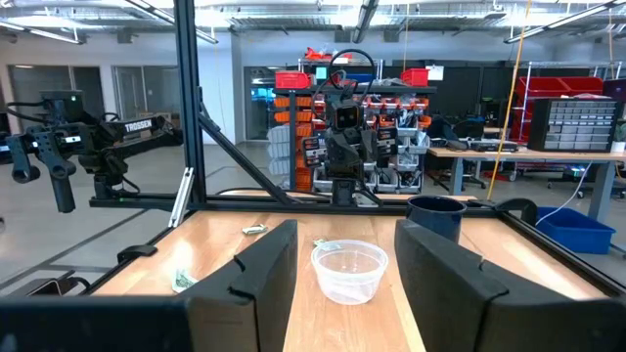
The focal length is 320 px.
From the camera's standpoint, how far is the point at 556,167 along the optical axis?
153.28 inches

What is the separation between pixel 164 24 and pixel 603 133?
18.367 ft

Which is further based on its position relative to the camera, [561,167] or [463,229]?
[561,167]

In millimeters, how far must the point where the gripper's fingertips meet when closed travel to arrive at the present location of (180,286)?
418

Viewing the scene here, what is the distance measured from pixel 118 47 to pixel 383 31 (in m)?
4.239

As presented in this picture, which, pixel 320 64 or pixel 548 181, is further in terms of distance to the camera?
pixel 548 181

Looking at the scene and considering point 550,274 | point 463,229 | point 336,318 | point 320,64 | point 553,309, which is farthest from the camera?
point 320,64

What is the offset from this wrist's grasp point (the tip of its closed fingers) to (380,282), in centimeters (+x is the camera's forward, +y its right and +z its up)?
(35.9, 8.7, -13.5)

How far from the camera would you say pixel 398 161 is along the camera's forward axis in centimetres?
233.7

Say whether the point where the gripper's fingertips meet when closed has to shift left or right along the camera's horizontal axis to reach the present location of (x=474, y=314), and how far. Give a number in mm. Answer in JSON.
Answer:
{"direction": "right", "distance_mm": 21}

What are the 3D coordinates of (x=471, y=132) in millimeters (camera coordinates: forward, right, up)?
(3090, 1537, 451)

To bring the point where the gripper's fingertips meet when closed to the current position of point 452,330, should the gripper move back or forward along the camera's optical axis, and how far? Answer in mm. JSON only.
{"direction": "back", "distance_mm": 39}

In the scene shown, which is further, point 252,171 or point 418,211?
point 252,171

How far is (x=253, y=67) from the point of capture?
5259 mm

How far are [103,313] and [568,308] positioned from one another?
5.8cm

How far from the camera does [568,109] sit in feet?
7.055

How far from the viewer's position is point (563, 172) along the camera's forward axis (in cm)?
402.2

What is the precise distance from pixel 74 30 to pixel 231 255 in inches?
241.35

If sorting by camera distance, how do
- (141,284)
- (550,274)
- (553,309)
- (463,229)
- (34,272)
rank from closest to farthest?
(553,309) < (141,284) < (550,274) < (463,229) < (34,272)

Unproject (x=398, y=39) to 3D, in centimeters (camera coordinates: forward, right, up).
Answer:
(494.5, 131.1, 217.8)

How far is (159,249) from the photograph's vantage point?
0.568 meters

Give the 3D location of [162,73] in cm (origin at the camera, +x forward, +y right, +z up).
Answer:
(512.4, -247.4, 170.3)

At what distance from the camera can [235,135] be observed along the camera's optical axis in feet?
17.668

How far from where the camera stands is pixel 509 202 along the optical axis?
29.26 inches

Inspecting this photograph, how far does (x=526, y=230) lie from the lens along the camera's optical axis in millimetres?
643

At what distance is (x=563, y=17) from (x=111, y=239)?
19.523 feet

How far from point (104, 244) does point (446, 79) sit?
414.5 cm
